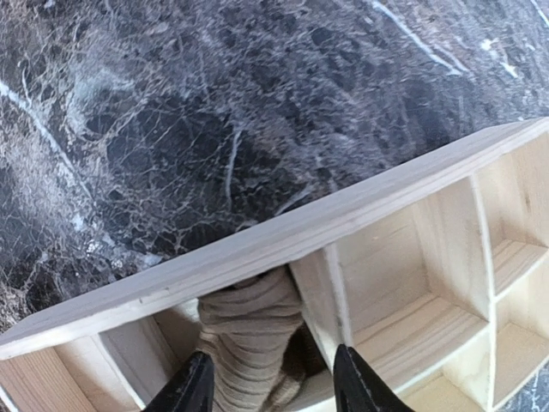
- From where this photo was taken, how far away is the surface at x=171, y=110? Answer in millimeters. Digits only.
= 132
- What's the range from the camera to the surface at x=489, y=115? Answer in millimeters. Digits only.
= 154
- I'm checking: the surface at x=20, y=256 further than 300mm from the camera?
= No.
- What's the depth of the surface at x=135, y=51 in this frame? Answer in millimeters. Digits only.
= 127
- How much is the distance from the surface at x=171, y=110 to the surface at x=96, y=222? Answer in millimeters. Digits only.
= 67
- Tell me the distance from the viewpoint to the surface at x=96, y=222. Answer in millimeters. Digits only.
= 131
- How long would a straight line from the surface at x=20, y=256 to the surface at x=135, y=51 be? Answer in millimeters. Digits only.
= 130
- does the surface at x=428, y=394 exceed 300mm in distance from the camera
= No.
